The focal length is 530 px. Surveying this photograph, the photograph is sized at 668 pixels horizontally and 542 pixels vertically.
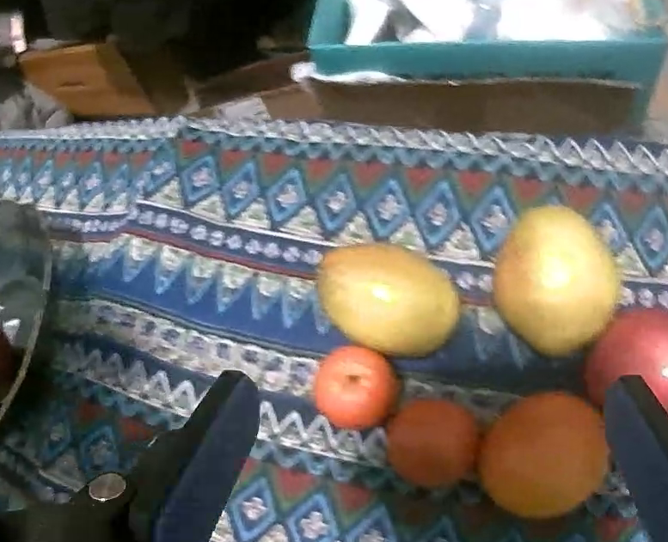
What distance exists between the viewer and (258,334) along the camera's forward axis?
33.4 centimetres

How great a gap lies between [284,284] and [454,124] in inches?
11.33

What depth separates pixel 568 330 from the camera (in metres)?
0.249

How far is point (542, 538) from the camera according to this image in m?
0.242

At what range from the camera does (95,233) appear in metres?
0.414

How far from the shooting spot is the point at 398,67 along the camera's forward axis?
47.0cm

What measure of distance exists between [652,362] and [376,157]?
0.220 meters

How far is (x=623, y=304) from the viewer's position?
0.940 feet

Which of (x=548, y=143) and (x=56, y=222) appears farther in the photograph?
(x=56, y=222)

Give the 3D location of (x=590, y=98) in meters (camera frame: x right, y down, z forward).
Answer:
(0.248, -0.171, 0.459)

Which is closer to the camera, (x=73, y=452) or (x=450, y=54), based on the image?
(x=73, y=452)

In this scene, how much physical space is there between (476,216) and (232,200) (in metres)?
0.172

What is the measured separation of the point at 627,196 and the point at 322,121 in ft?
0.734

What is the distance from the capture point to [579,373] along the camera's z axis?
280mm

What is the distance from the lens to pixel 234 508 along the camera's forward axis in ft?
0.939

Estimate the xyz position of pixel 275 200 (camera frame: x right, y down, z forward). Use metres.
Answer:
(-0.042, -0.049, 0.370)

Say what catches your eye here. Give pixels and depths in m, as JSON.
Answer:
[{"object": "teal crate", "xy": [489, 58], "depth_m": 0.442}, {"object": "red apple", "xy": [661, 355], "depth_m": 0.209}]

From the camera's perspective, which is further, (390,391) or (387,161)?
(387,161)
